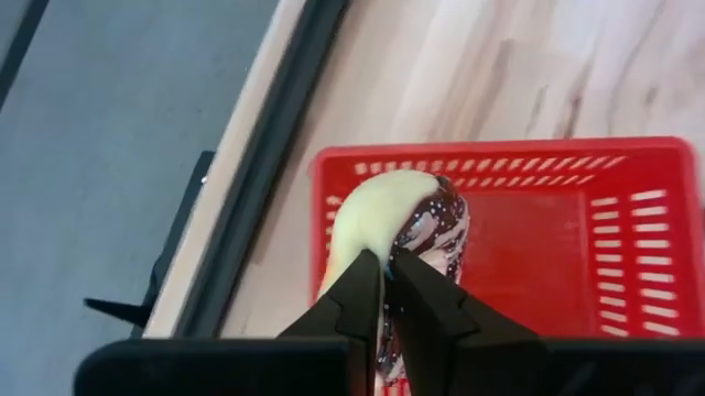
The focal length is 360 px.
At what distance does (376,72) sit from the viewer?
0.218 metres

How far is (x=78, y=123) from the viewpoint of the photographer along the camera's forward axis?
1.203 m

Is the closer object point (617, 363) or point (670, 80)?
point (617, 363)

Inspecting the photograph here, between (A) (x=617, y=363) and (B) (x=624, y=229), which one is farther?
(B) (x=624, y=229)

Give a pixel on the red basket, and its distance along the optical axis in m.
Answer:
[650,224], 0.155 m

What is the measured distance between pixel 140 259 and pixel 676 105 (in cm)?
127.9

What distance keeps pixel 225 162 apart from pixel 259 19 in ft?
3.701

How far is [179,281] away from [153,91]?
120.0 cm

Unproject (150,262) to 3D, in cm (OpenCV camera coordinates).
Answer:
(-64.1, 19.1, 111.1)

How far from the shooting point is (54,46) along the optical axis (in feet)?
4.110

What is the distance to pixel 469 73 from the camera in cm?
21.1

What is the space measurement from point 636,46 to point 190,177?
1.149 metres

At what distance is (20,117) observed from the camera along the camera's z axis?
123.5 centimetres

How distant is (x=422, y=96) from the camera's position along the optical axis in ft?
0.698

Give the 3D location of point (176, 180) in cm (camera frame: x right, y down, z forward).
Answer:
(-56.6, -6.5, 113.0)

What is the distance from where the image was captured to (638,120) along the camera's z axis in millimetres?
197

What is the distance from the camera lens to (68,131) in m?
1.204

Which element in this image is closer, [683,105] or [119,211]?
[683,105]
